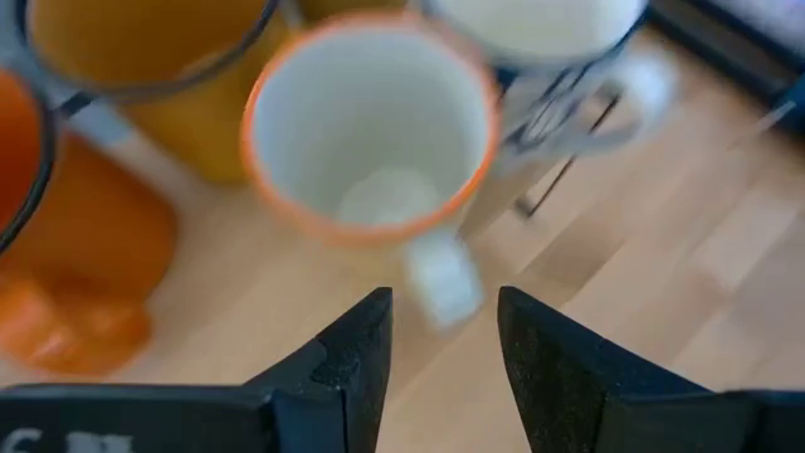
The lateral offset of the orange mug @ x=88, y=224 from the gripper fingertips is 6 in left.
